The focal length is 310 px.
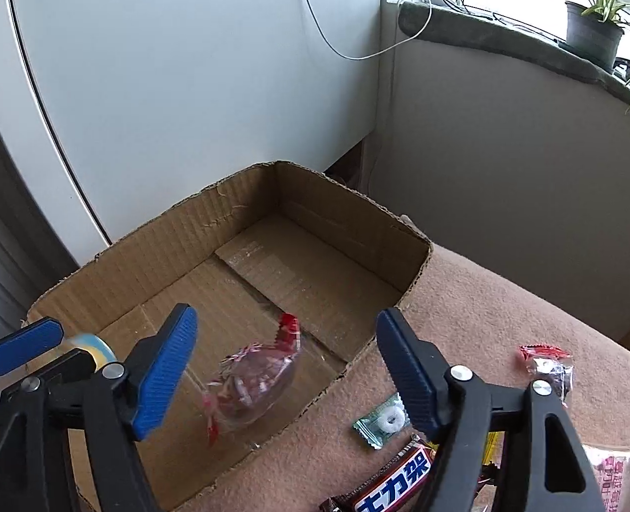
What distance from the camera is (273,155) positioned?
1.396 feet

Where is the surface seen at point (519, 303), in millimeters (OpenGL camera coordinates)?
(186, -47, -232)

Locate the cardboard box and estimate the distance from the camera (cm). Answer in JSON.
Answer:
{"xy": [163, 260], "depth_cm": 22.8}

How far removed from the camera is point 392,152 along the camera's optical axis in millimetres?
706

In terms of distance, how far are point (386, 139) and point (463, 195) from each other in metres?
0.229

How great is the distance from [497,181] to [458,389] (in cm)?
65.1

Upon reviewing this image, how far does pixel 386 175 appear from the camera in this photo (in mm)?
758

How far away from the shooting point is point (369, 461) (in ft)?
0.527

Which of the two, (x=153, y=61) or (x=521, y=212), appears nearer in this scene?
(x=153, y=61)

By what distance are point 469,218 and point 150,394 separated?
754 millimetres

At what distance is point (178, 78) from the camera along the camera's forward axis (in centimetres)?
23.8

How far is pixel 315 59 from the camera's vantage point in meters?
0.393

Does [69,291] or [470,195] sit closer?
[69,291]

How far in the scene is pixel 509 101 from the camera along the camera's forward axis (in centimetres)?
45.3

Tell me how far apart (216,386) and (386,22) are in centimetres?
67.0

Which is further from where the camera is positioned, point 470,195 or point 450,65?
point 470,195

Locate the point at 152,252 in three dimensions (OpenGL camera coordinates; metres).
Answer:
(-0.126, 0.001, -0.217)

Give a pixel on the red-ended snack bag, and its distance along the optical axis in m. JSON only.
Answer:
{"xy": [253, 389], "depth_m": 0.143}

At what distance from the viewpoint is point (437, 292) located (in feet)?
0.796
